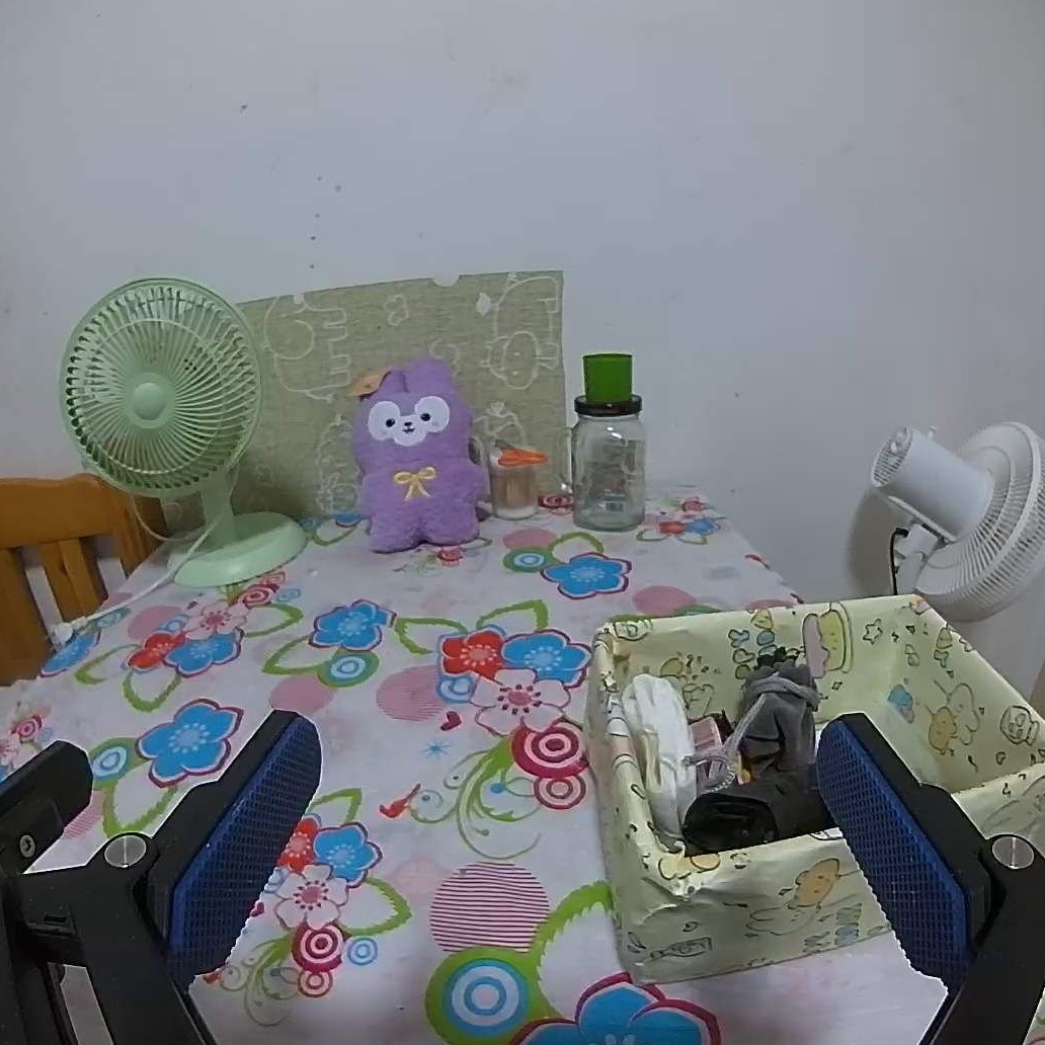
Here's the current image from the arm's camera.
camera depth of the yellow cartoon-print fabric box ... 10.6 inches
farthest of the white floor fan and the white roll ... The white floor fan
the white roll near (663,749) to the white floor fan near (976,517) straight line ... 26.8 inches
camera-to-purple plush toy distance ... 25.2 inches
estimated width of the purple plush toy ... 5.1 inches
